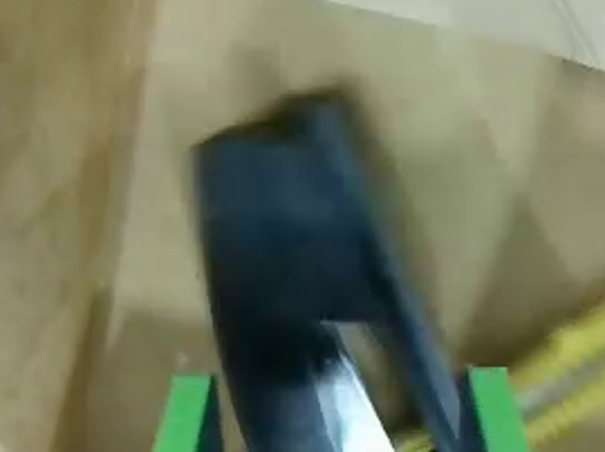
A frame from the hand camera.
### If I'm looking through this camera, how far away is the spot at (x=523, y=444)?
11.9 centimetres

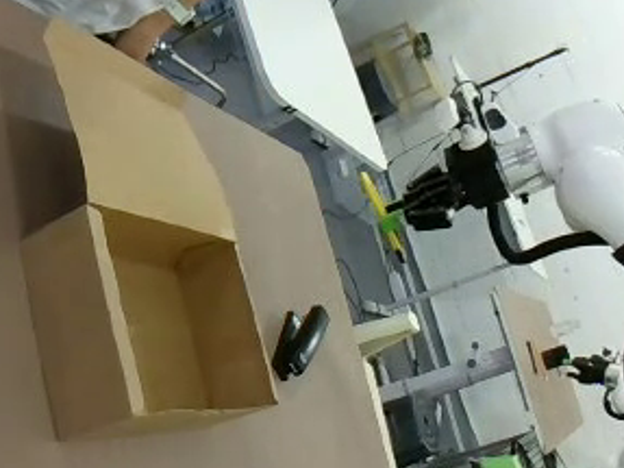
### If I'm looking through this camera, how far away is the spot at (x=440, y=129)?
439.7 centimetres

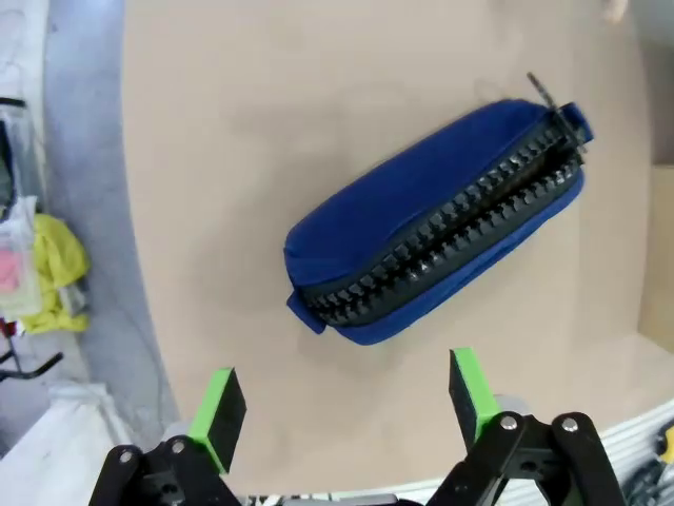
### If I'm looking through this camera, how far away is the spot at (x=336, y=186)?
27.9 centimetres

